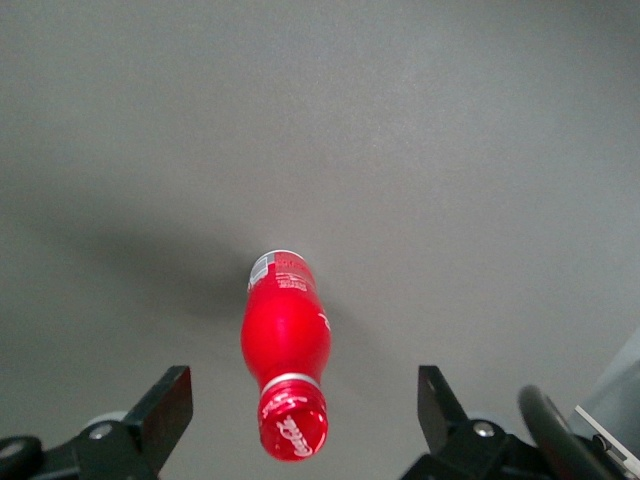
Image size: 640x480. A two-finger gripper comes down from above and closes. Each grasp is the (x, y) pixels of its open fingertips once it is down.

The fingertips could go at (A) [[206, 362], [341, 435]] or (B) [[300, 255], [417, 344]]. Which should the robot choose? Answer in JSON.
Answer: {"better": "A", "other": "misses"}

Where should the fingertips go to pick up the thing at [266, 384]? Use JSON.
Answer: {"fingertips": [[231, 381], [343, 362]]}

